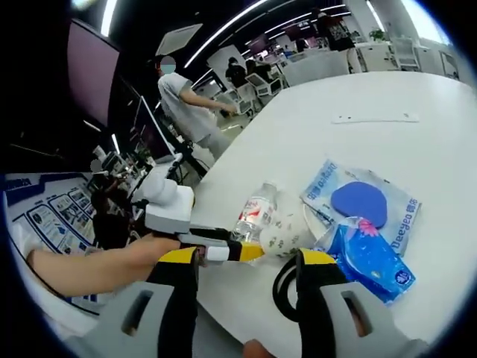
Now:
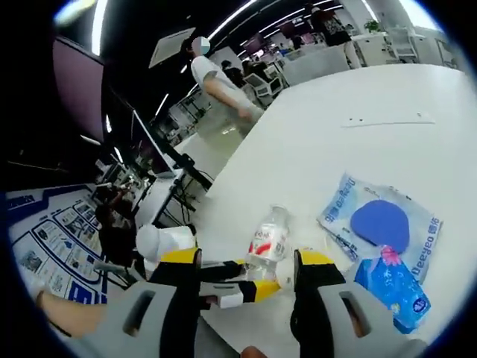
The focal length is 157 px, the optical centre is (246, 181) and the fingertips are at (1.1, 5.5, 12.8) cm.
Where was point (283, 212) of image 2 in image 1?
[272, 190]
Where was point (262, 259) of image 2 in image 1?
[250, 225]
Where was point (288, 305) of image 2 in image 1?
[271, 272]
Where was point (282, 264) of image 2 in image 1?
[267, 230]
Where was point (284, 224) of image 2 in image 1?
[272, 199]
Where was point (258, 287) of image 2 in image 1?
[244, 246]
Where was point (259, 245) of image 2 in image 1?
[248, 213]
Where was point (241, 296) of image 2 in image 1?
[228, 250]
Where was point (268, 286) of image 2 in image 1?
[253, 247]
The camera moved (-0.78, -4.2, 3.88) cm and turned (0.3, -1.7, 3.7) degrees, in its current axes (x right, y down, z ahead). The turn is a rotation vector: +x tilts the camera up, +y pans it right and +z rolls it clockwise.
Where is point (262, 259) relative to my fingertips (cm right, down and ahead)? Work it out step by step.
Same point in image 1: (250, 225)
Lens distortion: too large to triangulate
Depth by eye ~ 21.9 cm
Right of the camera ~ 2.5 cm
Down from the camera ~ 12.0 cm
Offset = (right, down, depth) - fingertips = (2.5, 12.0, 21.9) - (1.1, 5.5, 12.8) = (1.4, 6.5, 9.1) cm
Would closing now pinch that exact spot? no
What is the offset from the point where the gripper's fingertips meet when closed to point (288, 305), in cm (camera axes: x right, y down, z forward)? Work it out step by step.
Same point in image 1: (271, 272)
Lens distortion: too large to triangulate
Depth by eye ~ 18.3 cm
Right of the camera ~ 6.6 cm
Down from the camera ~ 19.4 cm
Offset = (right, down, depth) - fingertips = (6.6, 19.4, 18.3) - (1.1, 5.5, 12.8) = (5.5, 13.9, 5.5) cm
Would closing now pinch that exact spot? no
